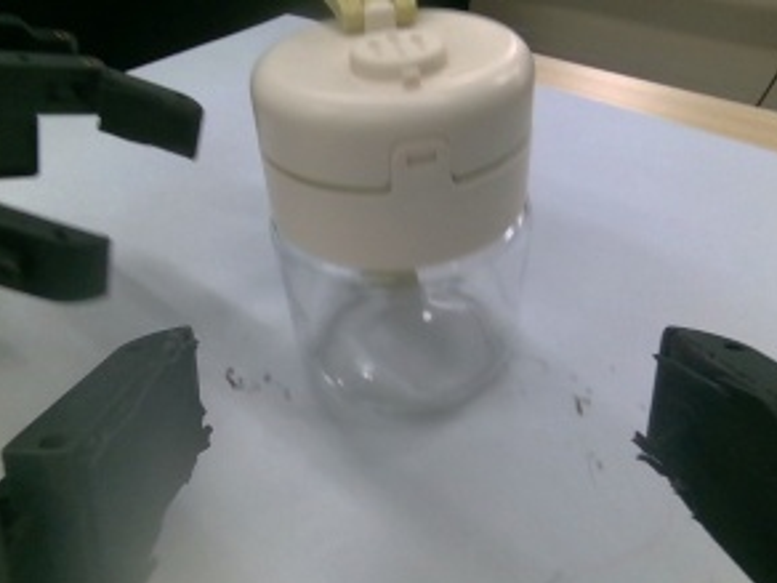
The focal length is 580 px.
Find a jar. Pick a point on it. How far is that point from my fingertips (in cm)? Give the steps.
Where the fingertips would meet: at (420, 352), depth ≈ 11.2 cm
Jar: at (392, 105), depth ≈ 13.4 cm
Forward = object depth - fingertip depth = 13.4 - 11.2 = 2.2 cm
Right of the fingertips ≈ -0.5 cm
Down from the fingertips ≈ -5.6 cm
Distance = √(forward² + right² + down²) = √(2.2² + (-0.5)² + (-5.6)²) = 6.0 cm
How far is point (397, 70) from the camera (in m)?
0.138
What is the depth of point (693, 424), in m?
0.084
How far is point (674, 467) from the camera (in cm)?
8.9
